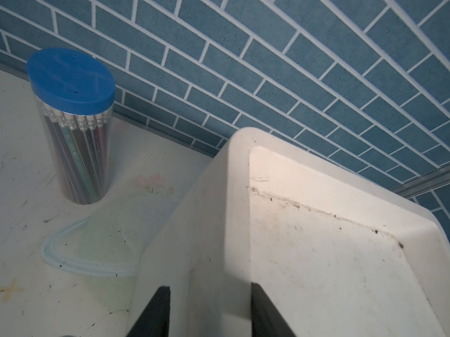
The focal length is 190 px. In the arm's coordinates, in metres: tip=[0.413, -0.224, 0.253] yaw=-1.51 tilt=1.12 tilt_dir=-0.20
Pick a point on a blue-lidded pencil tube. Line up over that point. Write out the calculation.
Blue-lidded pencil tube: at (72, 83)
Where the gripper would land: (208, 287)
Gap right in the image ≈ -0.113 m
Gap up in the image ≈ 0.153 m
Image right, in the arm's axes = (cos(yaw), sin(yaw)) = (cos(-1.51), sin(-1.51)) = (0.061, -0.998)
Image up, in the arm's axes = (-sin(yaw), cos(yaw)) = (0.998, 0.061)
Move = gap right × image right + gap up × image up = -0.113 × (0.061, -0.998) + 0.153 × (0.998, 0.061) = (0.146, 0.122) m
Goal = tip + move = (0.413, -0.224) + (0.146, 0.122) = (0.559, -0.102) m
Length of the move = √(0.146² + 0.122²) = 0.190 m
Lined up to begin with (within 0.02 m)? 0.190 ≥ 0.02, so no
